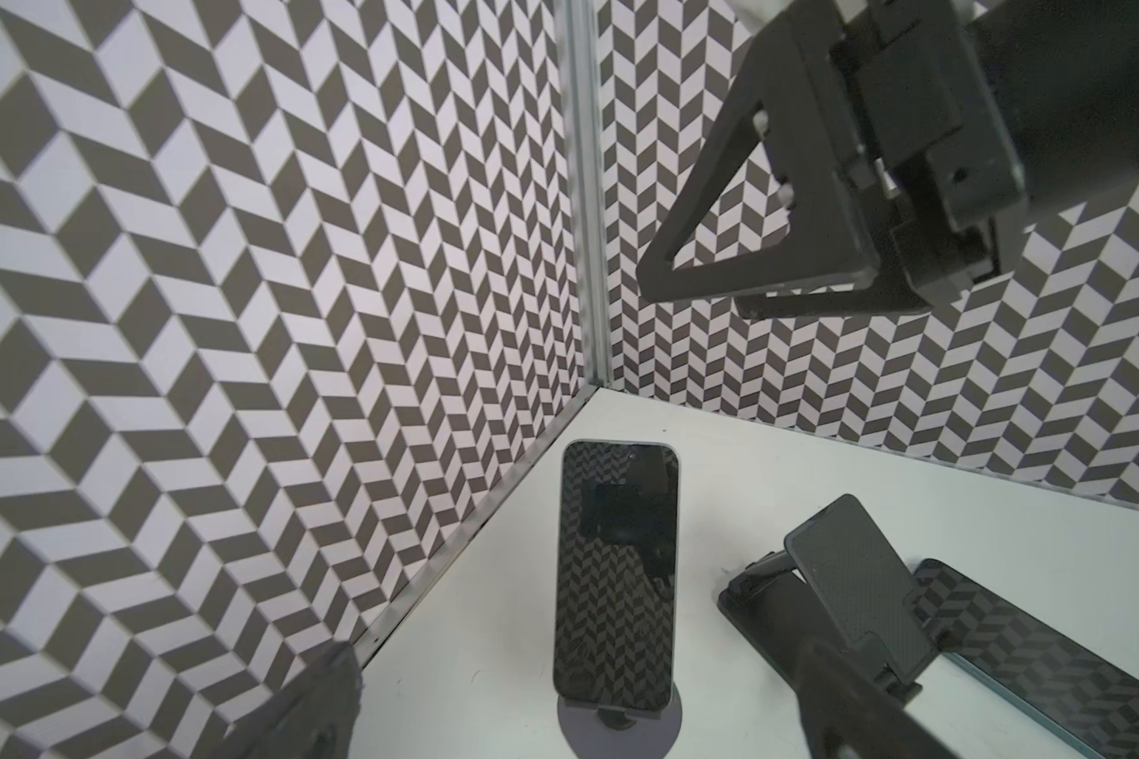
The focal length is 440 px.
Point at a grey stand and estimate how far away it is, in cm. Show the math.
Position in the image: (633, 742)
Endpoints: (564, 735), (679, 726)
Size in the image = √((679 - 564)² + (735 - 726)²) = 115 px
True size ≈ 7.9 cm
Depth = focal length × true size / size in the image = 440 × 7.9 / 115 = 30.2 cm
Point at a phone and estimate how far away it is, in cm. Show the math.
Position in the image: (620, 479)
Endpoints: (557, 575), (674, 580)
Size in the image = √((674 - 557)² + (580 - 575)²) = 117 px
True size ≈ 6.9 cm
Depth = focal length × true size / size in the image = 440 × 6.9 / 117 = 25.9 cm
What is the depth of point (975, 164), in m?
0.102
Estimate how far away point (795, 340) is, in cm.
54.5
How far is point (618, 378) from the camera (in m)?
0.710
